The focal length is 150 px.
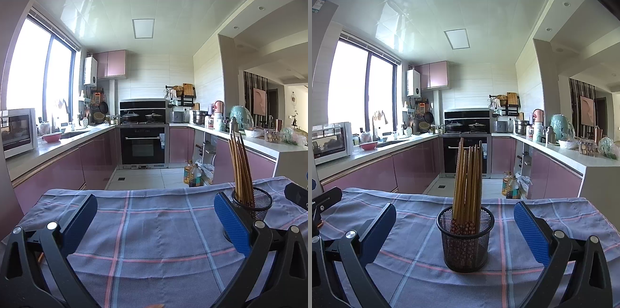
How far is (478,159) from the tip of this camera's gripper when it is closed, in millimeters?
153

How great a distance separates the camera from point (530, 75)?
1.863m

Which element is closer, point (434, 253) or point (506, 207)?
point (434, 253)

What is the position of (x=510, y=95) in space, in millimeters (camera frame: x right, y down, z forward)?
(921, -1195, 2688)

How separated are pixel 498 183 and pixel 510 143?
68.7cm

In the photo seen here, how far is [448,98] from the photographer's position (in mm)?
2880

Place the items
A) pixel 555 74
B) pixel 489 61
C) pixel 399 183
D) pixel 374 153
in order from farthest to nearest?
pixel 489 61 > pixel 555 74 > pixel 399 183 > pixel 374 153

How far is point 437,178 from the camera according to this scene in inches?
99.25

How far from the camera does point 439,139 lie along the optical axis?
248.9 cm

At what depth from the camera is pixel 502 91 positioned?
2739 millimetres

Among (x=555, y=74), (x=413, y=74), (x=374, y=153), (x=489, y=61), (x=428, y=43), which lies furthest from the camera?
(x=489, y=61)

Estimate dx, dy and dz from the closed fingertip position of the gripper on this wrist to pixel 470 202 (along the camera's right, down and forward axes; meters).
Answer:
(0.018, 0.038, 0.112)

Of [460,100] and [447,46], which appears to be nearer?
[447,46]

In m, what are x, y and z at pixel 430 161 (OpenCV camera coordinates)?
(-0.546, 0.121, 2.218)

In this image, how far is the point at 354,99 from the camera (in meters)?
1.287

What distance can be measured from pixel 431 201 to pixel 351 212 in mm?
265

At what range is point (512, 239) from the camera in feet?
0.858

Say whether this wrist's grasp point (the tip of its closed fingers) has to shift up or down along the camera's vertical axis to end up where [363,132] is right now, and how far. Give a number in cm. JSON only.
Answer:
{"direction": "up", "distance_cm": 31.1}

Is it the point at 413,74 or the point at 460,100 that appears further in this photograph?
the point at 460,100

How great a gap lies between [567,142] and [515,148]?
4.433 ft

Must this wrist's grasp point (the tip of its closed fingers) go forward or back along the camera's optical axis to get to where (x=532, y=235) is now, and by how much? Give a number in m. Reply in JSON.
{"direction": "back", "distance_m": 0.046}

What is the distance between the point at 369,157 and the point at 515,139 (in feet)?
6.252

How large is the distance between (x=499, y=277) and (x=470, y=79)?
312.1 cm

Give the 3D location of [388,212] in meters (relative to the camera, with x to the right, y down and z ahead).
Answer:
(-0.056, 0.042, 0.088)

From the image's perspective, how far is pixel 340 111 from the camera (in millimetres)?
1077

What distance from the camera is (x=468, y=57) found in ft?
7.845

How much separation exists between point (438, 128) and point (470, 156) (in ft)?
8.621
